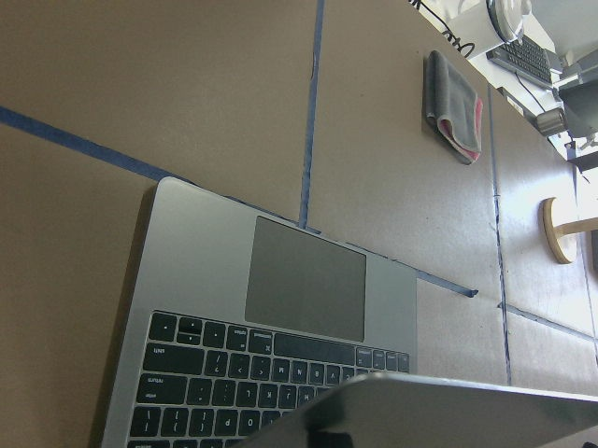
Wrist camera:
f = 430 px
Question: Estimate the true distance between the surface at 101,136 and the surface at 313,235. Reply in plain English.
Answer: The surface at 101,136 and the surface at 313,235 sit about 0.188 metres from each other.

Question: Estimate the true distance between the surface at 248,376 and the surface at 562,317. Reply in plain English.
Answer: The surface at 248,376 and the surface at 562,317 sit about 0.698 metres from each other.

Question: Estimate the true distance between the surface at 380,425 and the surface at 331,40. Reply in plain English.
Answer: The surface at 380,425 and the surface at 331,40 sit about 0.433 metres from each other.

